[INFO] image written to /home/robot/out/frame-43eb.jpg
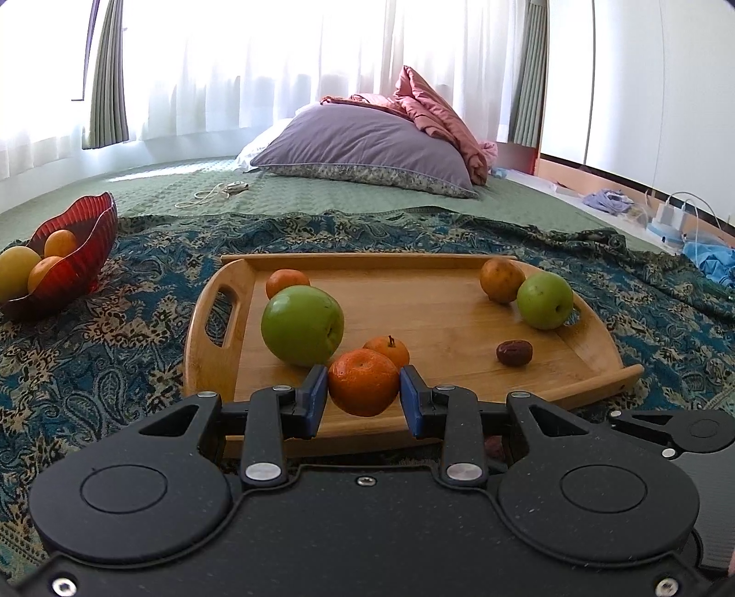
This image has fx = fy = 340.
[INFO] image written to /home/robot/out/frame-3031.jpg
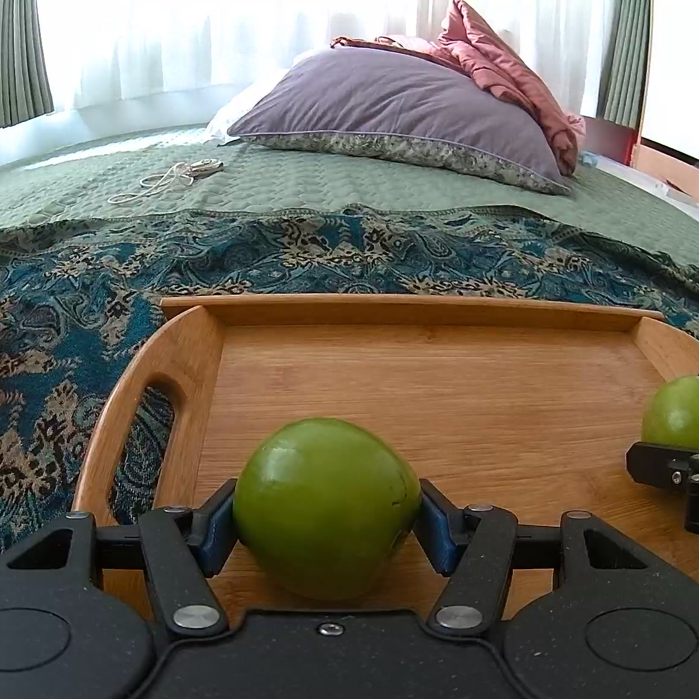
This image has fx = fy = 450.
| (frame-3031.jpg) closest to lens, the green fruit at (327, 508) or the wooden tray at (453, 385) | green fruit |
